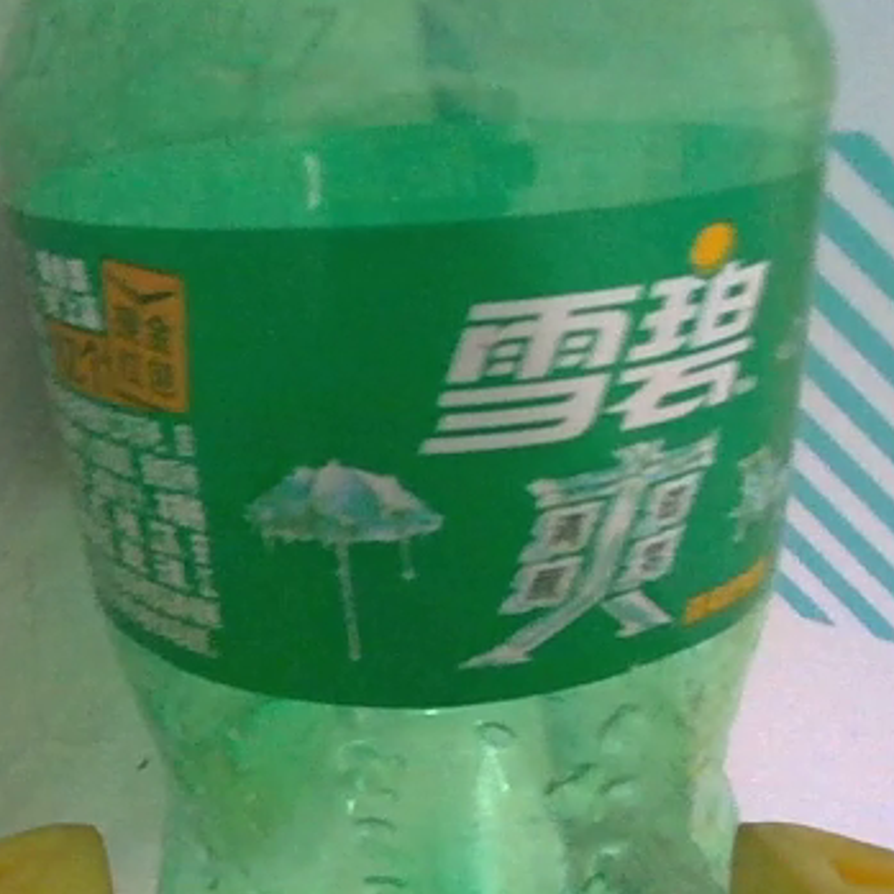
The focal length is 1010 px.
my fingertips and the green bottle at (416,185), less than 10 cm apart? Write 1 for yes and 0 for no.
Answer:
1
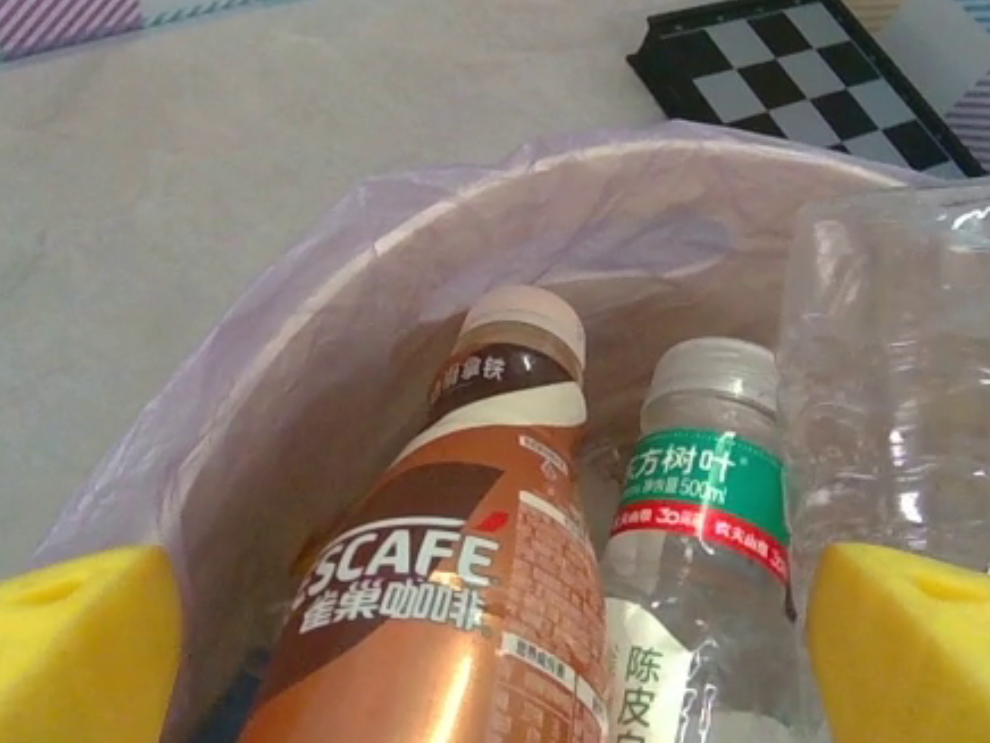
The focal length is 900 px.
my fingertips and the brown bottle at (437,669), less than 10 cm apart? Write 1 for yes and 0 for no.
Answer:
1
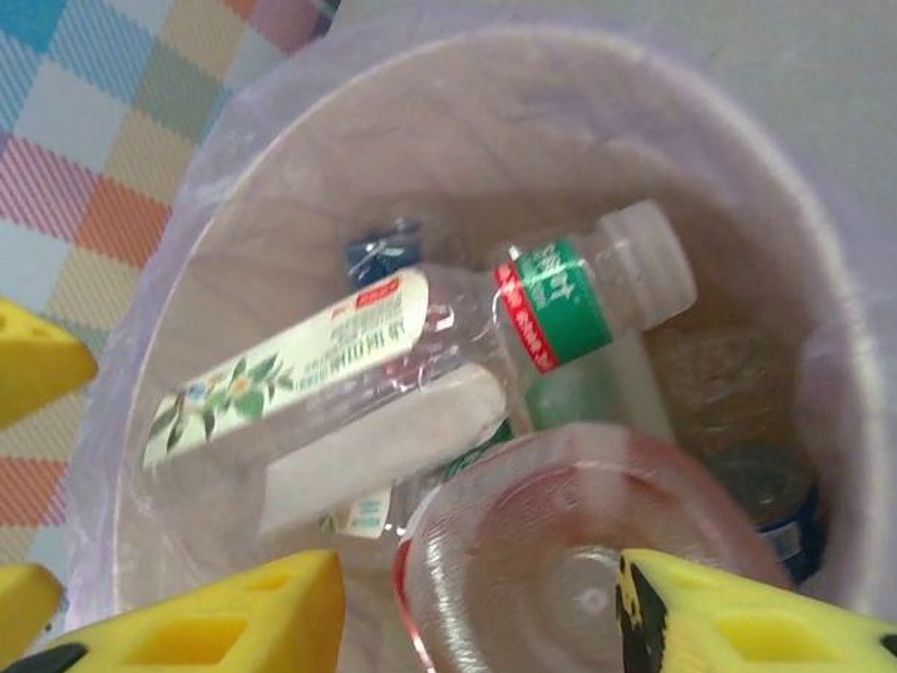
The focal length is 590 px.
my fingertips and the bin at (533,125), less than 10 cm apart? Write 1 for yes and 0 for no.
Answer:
0
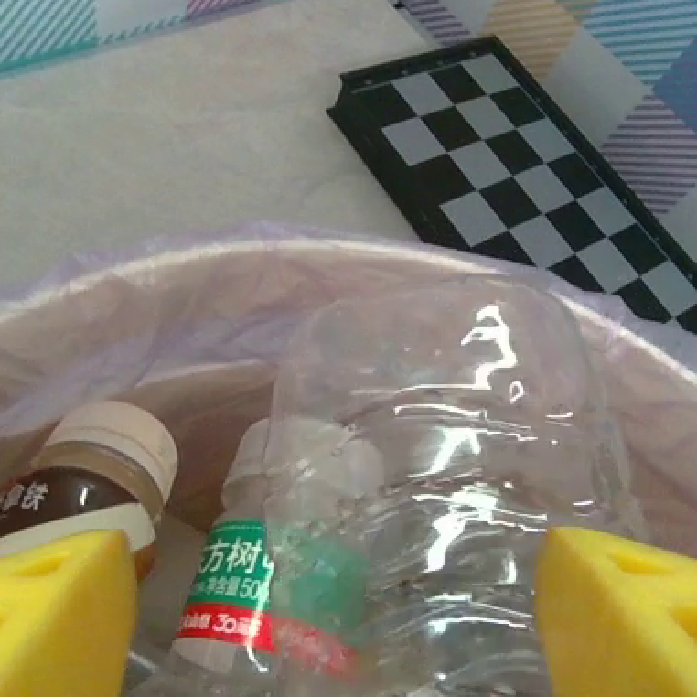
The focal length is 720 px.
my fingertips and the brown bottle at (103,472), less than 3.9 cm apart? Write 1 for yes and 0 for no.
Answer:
0
